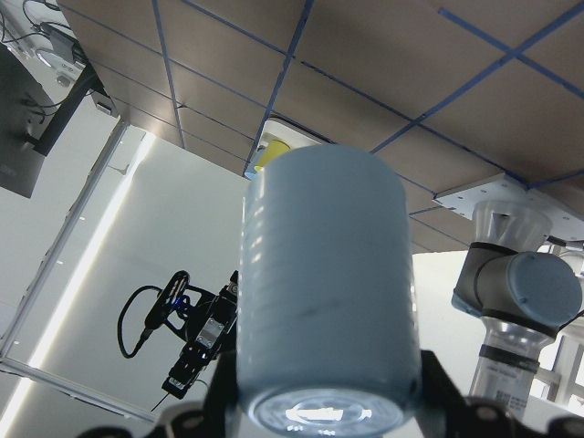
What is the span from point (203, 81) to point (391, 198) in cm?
86.4

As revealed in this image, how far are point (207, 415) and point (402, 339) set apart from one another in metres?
0.060

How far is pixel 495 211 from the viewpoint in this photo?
859mm

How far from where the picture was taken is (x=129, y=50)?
0.939 m

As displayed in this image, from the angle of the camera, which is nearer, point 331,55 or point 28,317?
point 331,55

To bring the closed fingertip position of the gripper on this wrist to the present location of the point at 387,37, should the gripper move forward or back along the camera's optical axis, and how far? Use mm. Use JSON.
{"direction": "forward", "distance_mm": 395}

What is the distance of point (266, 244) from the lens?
145mm

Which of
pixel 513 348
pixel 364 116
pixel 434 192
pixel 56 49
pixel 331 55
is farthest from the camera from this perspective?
pixel 56 49

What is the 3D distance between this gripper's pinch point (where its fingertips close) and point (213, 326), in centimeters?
35.7

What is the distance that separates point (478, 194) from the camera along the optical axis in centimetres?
86.1

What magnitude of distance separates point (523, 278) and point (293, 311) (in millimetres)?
680

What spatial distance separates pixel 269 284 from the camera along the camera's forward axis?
13.7 cm

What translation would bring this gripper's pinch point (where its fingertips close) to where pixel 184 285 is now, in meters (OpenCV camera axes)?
(-0.164, 0.034, 0.413)

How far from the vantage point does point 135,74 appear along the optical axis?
1.056 m

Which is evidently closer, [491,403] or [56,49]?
[491,403]

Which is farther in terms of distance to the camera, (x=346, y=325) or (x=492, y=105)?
(x=492, y=105)

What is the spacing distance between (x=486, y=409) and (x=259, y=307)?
70 mm

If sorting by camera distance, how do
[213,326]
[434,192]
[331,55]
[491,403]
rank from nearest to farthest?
[491,403], [213,326], [331,55], [434,192]

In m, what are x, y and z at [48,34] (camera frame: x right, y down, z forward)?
(-0.740, -0.542, 1.247)

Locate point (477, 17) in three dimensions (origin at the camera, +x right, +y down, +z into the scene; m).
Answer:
(0.199, -0.219, 0.464)

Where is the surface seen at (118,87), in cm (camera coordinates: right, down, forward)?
(-51.5, -37.1, 121.0)

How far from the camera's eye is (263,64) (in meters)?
0.752

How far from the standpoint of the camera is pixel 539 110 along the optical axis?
0.565 metres

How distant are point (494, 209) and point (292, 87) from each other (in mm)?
475

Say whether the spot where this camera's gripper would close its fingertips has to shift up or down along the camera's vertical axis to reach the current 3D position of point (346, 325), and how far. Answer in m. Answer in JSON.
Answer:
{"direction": "up", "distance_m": 0.028}

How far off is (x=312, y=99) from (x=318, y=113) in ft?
0.149

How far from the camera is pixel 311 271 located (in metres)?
0.131
